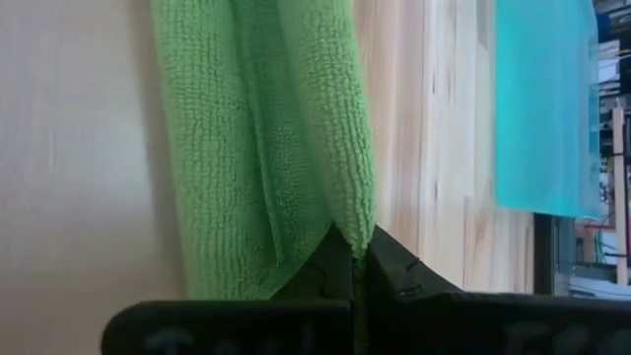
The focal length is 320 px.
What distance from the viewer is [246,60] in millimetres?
122

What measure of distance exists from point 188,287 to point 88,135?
0.058 metres

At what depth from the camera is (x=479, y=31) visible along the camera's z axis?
30.0 cm

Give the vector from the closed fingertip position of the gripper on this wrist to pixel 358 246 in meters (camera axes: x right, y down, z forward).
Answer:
(0.000, 0.000, -0.022)

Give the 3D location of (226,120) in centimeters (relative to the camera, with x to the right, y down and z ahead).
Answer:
(-3.3, -2.1, 11.5)

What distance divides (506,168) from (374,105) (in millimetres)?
208

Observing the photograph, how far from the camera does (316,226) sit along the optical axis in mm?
115

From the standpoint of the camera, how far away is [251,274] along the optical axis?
11.8cm

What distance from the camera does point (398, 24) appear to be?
0.670 ft

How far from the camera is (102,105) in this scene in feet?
0.308

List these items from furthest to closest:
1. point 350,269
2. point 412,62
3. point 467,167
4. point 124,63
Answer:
point 467,167 > point 412,62 > point 124,63 > point 350,269

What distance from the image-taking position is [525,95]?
31.3 cm

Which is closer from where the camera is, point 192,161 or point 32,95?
point 32,95

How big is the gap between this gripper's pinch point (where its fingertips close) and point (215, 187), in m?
0.048

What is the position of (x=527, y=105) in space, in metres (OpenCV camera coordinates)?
(0.205, -0.072, 0.311)

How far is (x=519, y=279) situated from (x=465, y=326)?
1.393ft

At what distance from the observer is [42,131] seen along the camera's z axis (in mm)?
85

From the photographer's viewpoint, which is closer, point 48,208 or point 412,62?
point 48,208

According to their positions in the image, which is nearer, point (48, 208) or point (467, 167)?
point (48, 208)

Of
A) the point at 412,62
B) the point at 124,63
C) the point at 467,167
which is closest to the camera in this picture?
the point at 124,63

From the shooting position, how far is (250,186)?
12.0 cm

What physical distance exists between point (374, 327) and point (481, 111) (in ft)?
0.935

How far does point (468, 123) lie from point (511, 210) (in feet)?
0.484

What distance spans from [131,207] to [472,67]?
0.966 ft

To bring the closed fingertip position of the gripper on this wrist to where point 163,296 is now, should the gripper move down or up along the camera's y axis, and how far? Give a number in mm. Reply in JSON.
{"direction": "down", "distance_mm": 20}

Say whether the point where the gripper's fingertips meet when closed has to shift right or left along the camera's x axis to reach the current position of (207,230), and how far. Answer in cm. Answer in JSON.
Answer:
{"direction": "left", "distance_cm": 4.8}

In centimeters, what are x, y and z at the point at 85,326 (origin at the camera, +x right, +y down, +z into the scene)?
(-6.6, 4.2, 9.1)
